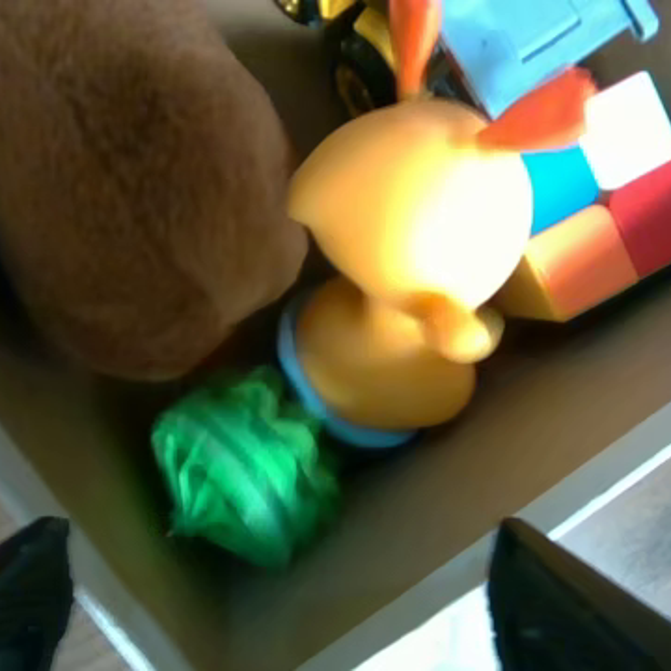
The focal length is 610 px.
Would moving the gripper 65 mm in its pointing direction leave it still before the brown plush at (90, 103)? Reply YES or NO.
NO
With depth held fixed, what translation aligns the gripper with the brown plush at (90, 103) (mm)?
It needs 30 mm left and 63 mm up.
